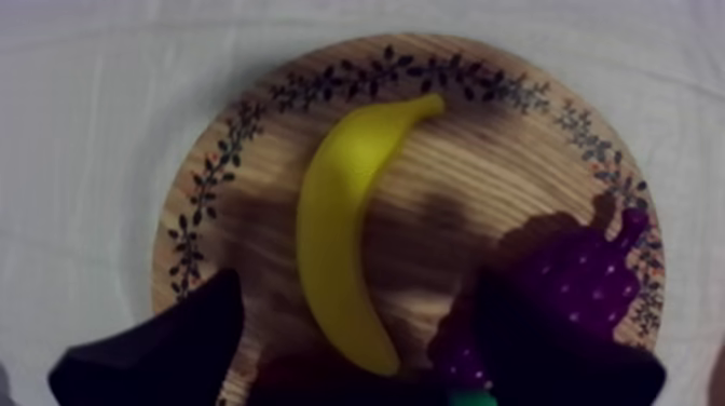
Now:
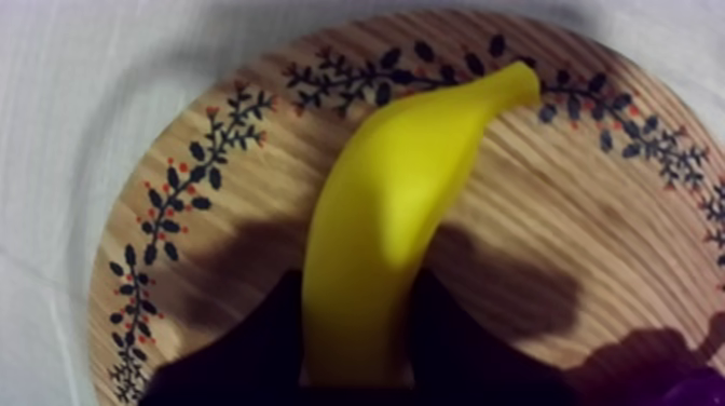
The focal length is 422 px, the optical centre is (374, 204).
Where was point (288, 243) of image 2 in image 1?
[286, 192]
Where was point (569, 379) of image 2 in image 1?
[489, 258]
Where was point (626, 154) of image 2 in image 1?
[485, 99]
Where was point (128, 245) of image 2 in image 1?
[181, 215]
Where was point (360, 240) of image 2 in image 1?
[324, 170]
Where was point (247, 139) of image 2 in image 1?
[253, 133]
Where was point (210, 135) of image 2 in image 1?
[230, 135]
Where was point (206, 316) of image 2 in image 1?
[238, 254]
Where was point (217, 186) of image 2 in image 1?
[238, 164]
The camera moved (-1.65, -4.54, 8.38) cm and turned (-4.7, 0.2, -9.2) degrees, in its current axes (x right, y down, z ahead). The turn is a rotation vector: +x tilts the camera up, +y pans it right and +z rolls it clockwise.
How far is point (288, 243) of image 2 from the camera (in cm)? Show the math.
Match in image 1: (286, 192)
Lens distortion: small
Corrected for the turn = (286, 192) rotated by (4.7, -0.2, 9.2) degrees = (290, 143)
Disparity in y = 143 - 243 = -100 px
Pixels from centre = 143 - 204 = -61 px
Depth = (focal length × move down - pixels from centre × move ahead) / disparity = (422 × (-4.54) - (-61) × 8.38) / (-100) = (-1915.88 - (-511.18)) / (-100) = -1404.7 / (-100) = 14.0 cm
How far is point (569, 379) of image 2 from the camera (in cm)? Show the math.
Match in image 1: (489, 258)
Lens distortion: too large to triangulate
Depth by eye ≈ 13.8 cm
